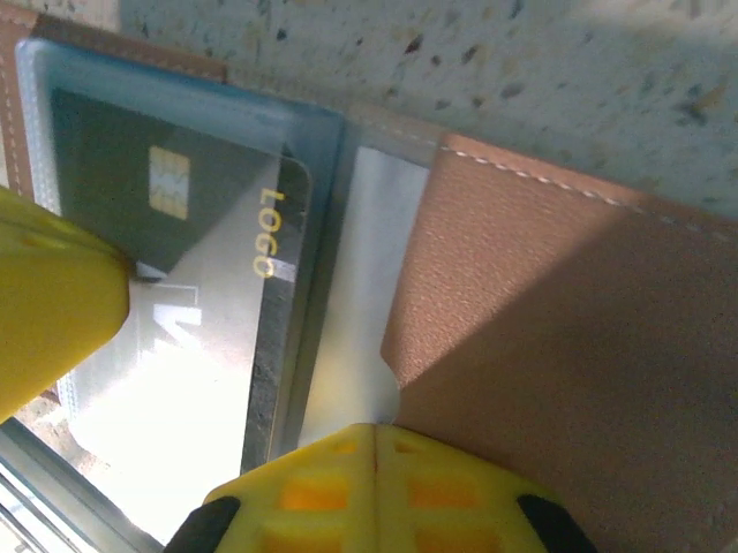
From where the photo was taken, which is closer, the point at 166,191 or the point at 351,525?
the point at 351,525

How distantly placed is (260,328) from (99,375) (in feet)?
0.188

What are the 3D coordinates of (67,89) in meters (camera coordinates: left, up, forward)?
(0.057, 0.036, 0.083)

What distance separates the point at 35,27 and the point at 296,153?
89 millimetres

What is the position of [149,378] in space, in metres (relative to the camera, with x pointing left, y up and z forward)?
(0.050, -0.022, 0.101)

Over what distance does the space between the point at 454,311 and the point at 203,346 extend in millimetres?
50

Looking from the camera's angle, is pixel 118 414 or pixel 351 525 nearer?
pixel 351 525

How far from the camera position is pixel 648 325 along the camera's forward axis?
0.062 m

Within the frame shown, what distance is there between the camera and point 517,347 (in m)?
0.071

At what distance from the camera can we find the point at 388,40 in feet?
0.235

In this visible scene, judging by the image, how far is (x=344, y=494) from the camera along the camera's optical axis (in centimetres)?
6.9

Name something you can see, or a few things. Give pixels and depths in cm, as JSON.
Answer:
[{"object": "credit cards", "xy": [173, 230], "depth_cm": 8.3}]

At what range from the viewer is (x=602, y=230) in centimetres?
6.1

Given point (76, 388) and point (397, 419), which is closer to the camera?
point (397, 419)

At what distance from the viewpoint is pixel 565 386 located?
70 millimetres

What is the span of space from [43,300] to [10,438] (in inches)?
8.04

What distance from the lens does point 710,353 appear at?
0.196ft

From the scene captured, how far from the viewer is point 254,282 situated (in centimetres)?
8.0
